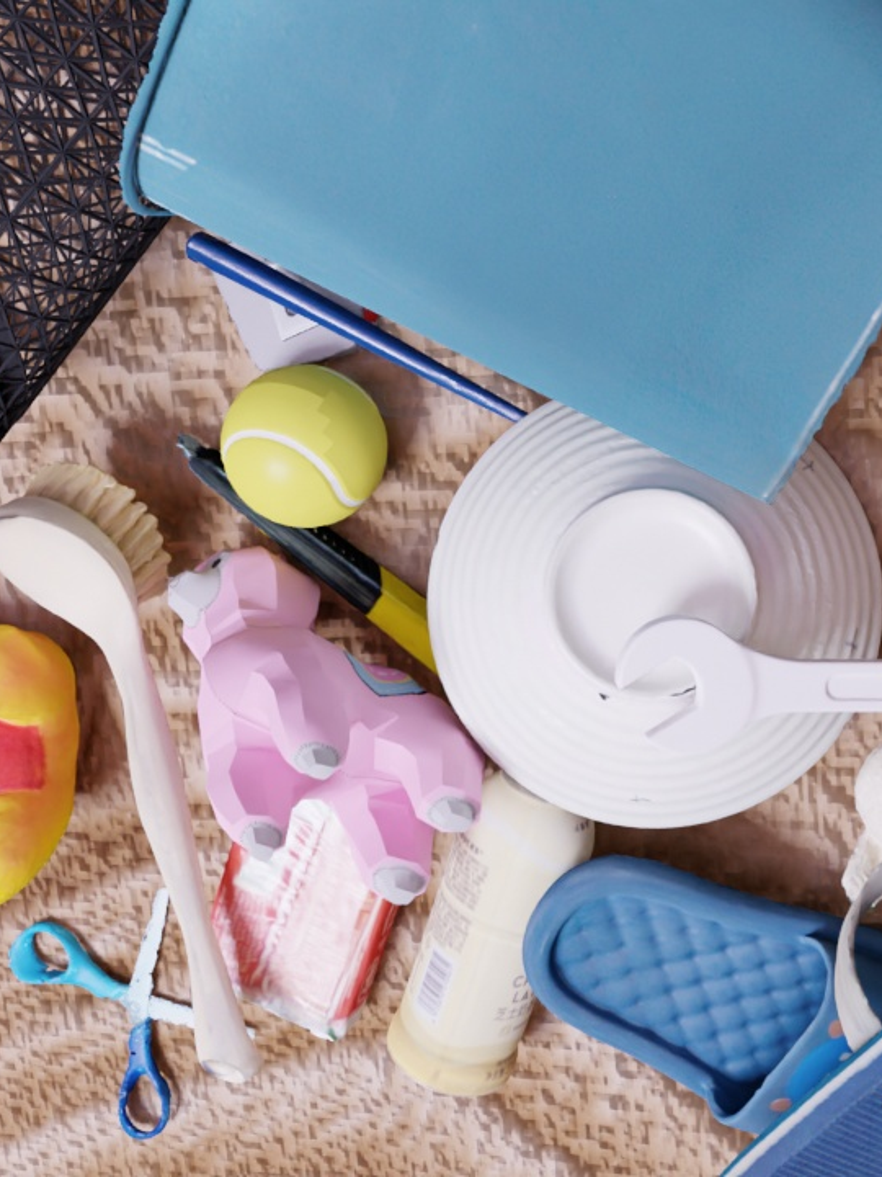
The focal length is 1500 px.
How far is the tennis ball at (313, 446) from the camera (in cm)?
60.3
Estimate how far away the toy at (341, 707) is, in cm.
60.2
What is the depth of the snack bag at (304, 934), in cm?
65.8
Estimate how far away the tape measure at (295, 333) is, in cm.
61.5
